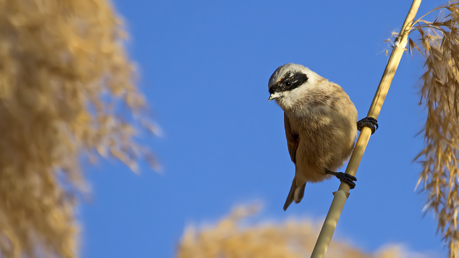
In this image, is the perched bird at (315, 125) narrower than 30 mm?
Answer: No
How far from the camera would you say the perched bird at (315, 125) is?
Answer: 300 mm
